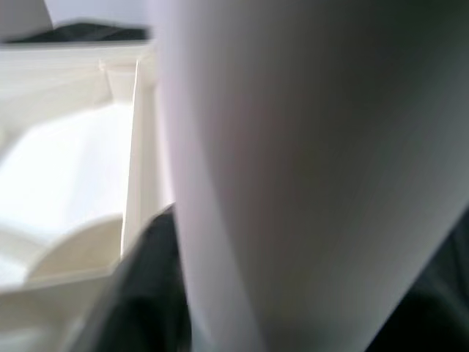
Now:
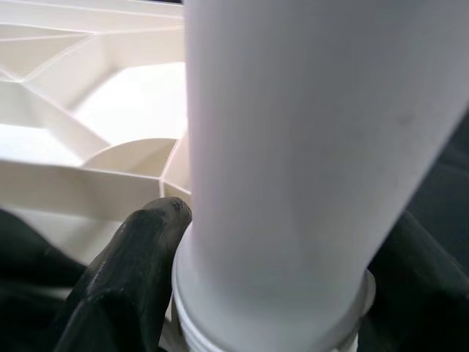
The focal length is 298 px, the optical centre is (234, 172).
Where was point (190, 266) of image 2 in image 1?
out of view
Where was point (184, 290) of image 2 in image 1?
out of view
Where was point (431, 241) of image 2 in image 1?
on the gripper
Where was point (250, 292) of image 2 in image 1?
out of view
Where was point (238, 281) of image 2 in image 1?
out of view
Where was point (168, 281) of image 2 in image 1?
out of view
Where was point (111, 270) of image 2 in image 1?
on the gripper
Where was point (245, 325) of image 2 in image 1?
out of view
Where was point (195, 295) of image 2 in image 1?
out of view
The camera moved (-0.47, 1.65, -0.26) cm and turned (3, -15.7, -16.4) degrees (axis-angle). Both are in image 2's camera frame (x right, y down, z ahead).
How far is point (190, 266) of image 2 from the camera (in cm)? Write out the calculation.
In image 1: out of view, so can't triangulate
Depth by eye ≈ 6.1 cm
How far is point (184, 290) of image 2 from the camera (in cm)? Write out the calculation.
In image 1: out of view, so can't triangulate
Depth by eye ≈ 6.1 cm
